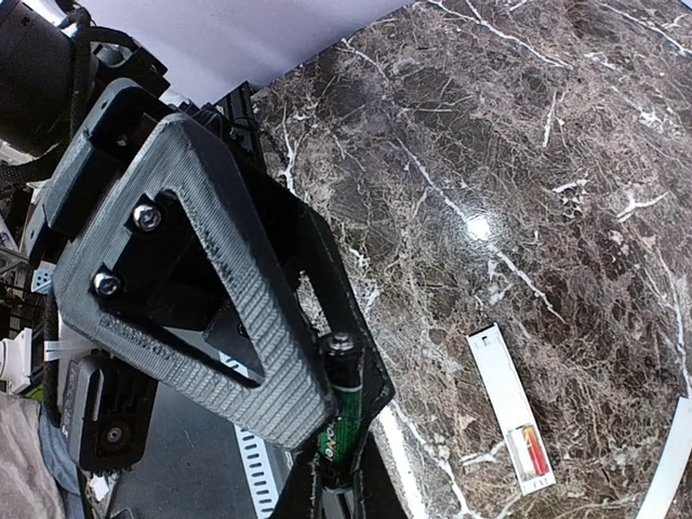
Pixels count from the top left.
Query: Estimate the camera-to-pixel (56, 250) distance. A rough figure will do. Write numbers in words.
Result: ninety-six millimetres
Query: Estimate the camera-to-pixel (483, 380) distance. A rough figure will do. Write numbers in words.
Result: three hundred one millimetres
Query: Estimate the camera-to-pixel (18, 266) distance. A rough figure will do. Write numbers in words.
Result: two thousand three hundred six millimetres
